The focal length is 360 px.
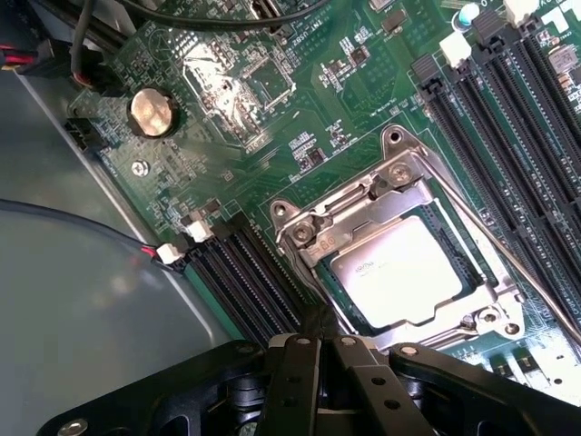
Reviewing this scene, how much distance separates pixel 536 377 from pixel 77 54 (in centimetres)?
22.8

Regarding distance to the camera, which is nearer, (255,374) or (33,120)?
(255,374)

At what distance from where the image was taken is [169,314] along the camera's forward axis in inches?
6.52

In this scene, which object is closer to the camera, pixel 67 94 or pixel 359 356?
pixel 359 356

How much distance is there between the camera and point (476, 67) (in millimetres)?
117

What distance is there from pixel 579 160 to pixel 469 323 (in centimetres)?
7.5

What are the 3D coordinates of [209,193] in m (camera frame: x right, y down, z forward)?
(-0.037, -0.014, 0.166)

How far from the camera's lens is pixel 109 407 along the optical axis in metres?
0.078

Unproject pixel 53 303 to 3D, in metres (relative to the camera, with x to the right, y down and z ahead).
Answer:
(-0.083, 0.029, 0.125)

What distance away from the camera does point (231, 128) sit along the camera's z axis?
154mm

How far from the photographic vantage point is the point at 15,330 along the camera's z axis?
0.111 m

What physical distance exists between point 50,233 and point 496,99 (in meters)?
0.173

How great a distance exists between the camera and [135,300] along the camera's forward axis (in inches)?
6.08

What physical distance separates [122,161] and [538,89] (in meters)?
0.175

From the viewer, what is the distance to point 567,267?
136 mm

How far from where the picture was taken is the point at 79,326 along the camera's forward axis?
128 millimetres

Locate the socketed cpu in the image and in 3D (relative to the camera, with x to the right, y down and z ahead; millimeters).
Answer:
(398, 271), at (45, 20, 147)
